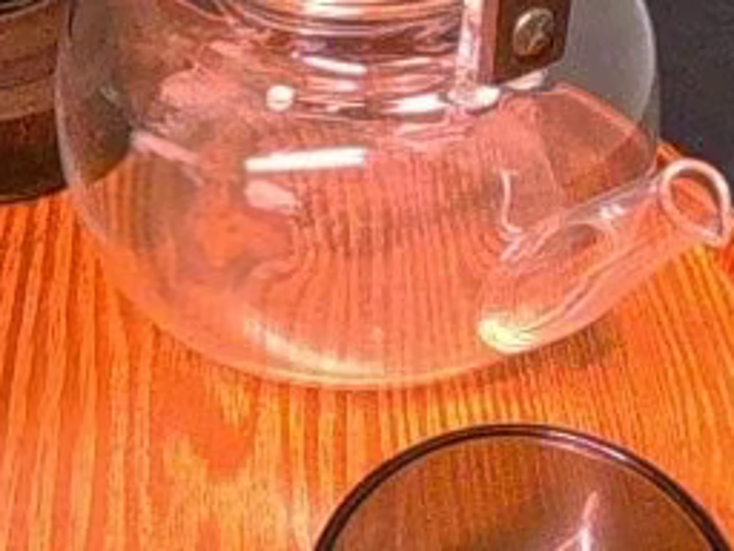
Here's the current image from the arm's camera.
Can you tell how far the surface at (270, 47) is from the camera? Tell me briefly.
Approximately 23.5 centimeters.
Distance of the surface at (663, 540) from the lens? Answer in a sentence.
It's 18.2 centimeters away.
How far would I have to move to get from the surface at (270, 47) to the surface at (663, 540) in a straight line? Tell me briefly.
Close to 12.5 centimeters.
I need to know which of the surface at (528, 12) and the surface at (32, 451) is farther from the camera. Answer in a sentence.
My answer is the surface at (32, 451).
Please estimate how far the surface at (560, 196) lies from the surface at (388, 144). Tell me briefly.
About 3.7 centimeters, straight-line.
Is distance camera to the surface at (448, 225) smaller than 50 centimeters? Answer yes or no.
yes
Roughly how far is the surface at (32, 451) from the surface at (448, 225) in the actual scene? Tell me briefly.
Approximately 11.0 centimeters.
